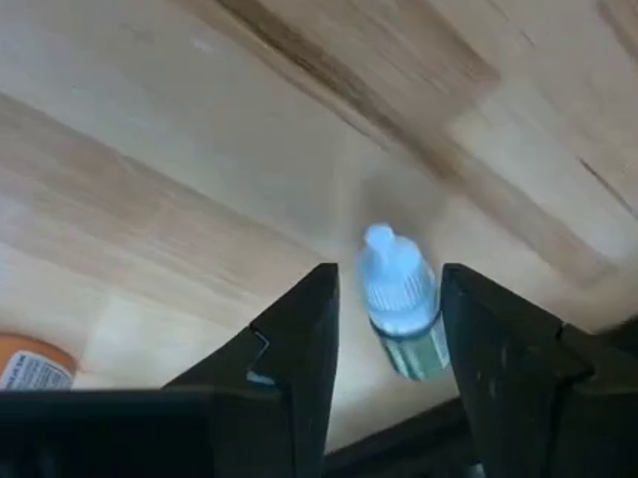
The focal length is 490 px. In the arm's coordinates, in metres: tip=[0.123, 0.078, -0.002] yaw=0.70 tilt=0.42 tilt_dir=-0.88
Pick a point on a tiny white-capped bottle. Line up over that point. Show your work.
Tiny white-capped bottle: pixel (399, 306)
Going straight down, the gripper lands at: (401, 283)
Error right in the image ~ 0.000 m
Error up in the image ~ -0.004 m
Image right, in the arm's axes = (cos(yaw), sin(yaw)) = (cos(0.70), sin(0.70)) = (0.765, 0.644)
Image up, in the arm's axes = (-sin(yaw), cos(yaw)) = (-0.644, 0.765)
Move = error right * image right + error up * image up = 0.000 * (0.765, 0.644) + (-0.004) * (-0.644, 0.765) = (0.003, -0.003) m
Target = tip + move = (0.123, 0.078) + (0.003, -0.003) = (0.126, 0.075) m
Length of the move = sqrt(0.003**2 + (-0.003)**2) = 0.004 m
Lined up before the move (within 0.02 m)? 0.004 < 0.02, so yes
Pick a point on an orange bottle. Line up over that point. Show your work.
Orange bottle: pixel (8, 362)
Going straight down, the gripper lands at: (401, 283)
Error right in the image ~ -0.108 m
Error up in the image ~ -0.037 m
Image right, in the arm's axes = (cos(yaw), sin(yaw)) = (cos(0.70), sin(0.70)) = (0.765, 0.644)
Image up, in the arm's axes = (-sin(yaw), cos(yaw)) = (-0.644, 0.765)
Move = error right * image right + error up * image up = -0.108 * (0.765, 0.644) + (-0.037) * (-0.644, 0.765) = (-0.059, -0.098) m
Target = tip + move = (0.123, 0.078) + (-0.059, -0.098) = (0.064, -0.020) m
Length of the move = sqrt((-0.059)**2 + (-0.098)**2) = 0.114 m
Lined up before the move (within 0.02 m)? 0.114 >= 0.02, so no
